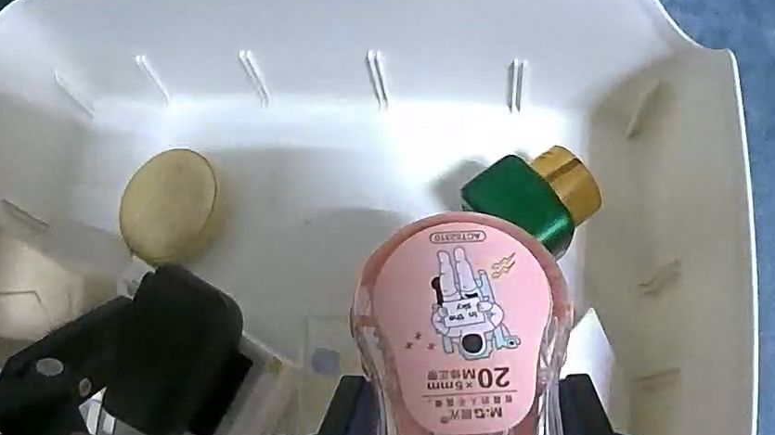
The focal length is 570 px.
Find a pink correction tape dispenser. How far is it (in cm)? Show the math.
Position in the image: (460, 318)
Opposite edges: (373, 384), (556, 398)
Size in the image = √((556 - 373)² + (398 - 384)²) = 184 px
Actual size ≈ 3.4 cm
Depth = focal length × actual size / size in the image = 570 × 3.4 / 184 = 10.5 cm
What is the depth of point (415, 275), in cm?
10.7
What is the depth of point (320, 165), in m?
0.241
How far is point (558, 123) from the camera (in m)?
0.242
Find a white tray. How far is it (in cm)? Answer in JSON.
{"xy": [342, 92], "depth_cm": 24.4}
